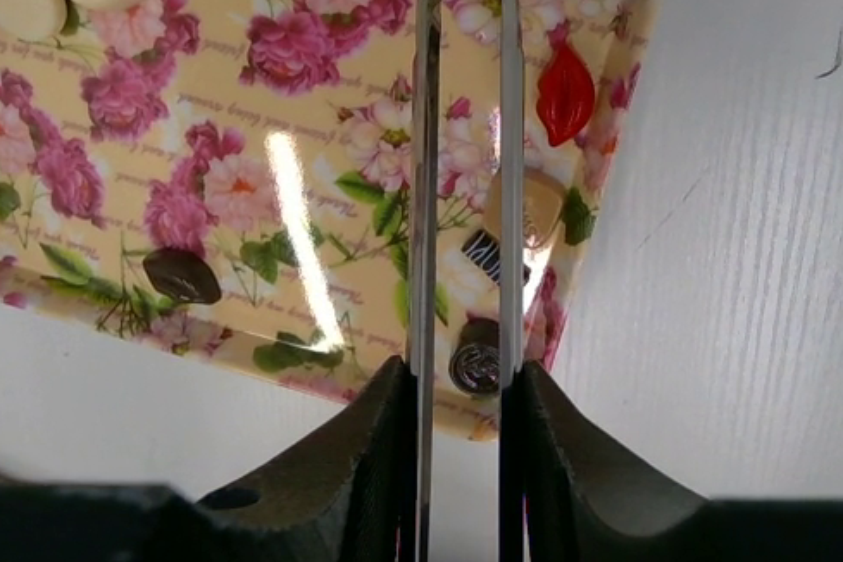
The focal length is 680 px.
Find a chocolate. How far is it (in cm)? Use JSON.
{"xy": [181, 276], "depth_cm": 26.7}
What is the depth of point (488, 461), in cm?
28.9
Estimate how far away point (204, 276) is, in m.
0.271
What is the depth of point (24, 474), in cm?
34.2
